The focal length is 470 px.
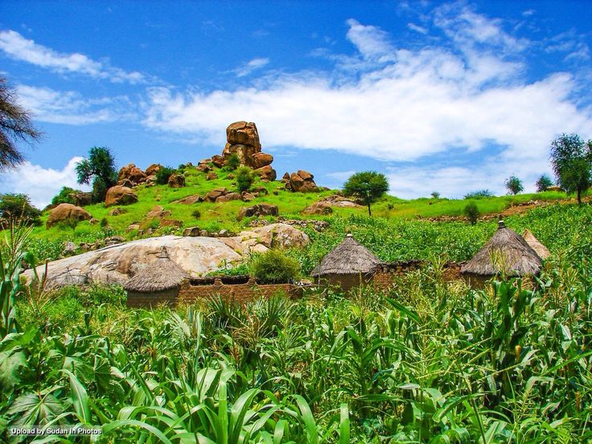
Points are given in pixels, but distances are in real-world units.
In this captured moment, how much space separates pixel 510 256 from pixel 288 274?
647 centimetres

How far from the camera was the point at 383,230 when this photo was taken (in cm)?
2547

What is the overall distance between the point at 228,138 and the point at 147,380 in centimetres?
5885

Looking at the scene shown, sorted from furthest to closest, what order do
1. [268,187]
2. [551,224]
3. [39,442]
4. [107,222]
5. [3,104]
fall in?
[268,187] > [107,222] > [551,224] > [3,104] > [39,442]

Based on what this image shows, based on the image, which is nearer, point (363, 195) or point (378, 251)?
point (378, 251)

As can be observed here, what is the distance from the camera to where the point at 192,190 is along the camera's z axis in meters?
43.3

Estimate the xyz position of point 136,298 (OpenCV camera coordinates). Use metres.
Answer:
(-4.68, 2.25, 13.77)

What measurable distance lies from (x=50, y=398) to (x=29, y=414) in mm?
148

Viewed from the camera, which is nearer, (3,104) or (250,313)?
(250,313)

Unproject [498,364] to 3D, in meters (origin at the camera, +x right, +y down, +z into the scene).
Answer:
(1.22, 0.86, 2.84)

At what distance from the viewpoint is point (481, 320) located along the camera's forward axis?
3.13m

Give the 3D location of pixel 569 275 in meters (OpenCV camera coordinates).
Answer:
(1.93, 0.38, 3.32)

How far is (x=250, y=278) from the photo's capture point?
509 inches

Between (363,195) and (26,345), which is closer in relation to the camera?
(26,345)

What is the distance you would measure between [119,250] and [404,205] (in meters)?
27.6

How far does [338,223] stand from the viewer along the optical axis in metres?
28.1

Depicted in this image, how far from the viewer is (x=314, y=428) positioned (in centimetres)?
210

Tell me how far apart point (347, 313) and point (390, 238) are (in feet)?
59.2

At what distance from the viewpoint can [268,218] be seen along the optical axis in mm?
28562

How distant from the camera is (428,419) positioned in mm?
2375

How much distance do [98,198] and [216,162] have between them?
49.3ft

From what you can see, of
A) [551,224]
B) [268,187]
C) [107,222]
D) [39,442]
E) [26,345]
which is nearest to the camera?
[39,442]

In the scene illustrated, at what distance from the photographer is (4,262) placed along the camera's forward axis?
2916 millimetres
